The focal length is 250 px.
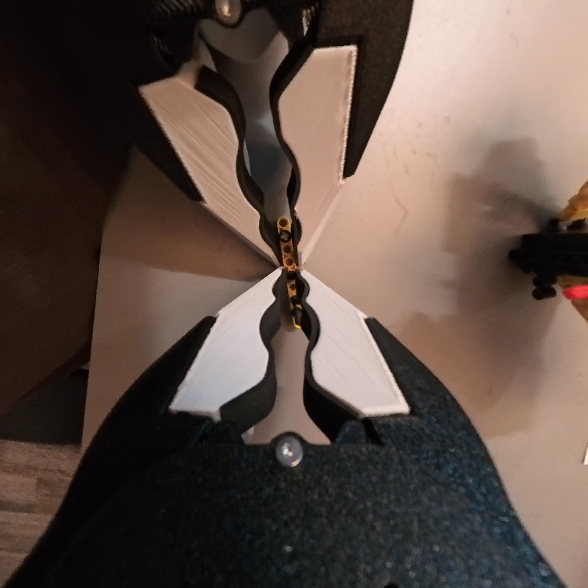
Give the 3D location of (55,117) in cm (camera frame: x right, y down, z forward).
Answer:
(-9.6, -7.1, 10.0)

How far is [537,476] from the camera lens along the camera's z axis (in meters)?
0.21

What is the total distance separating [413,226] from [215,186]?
4.97 inches

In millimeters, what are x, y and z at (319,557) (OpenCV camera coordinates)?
(4, 42, 39)

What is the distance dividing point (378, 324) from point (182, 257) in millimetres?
127

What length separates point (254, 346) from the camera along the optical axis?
82 mm

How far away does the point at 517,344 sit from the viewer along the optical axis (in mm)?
184

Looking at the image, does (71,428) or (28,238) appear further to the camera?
(71,428)

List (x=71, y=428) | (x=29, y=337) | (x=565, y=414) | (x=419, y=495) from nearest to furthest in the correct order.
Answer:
(x=419, y=495)
(x=29, y=337)
(x=565, y=414)
(x=71, y=428)

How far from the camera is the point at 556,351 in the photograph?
0.19 m

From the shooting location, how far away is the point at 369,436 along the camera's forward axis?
0.06m

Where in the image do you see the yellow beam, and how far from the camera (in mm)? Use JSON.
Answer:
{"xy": [286, 245], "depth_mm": 147}

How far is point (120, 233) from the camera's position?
0.15m

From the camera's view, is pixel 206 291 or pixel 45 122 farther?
pixel 206 291

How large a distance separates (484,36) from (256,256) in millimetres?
182

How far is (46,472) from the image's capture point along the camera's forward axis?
3.326 ft

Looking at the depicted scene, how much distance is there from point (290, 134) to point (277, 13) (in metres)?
0.03

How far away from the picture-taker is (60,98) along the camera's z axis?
0.323 feet
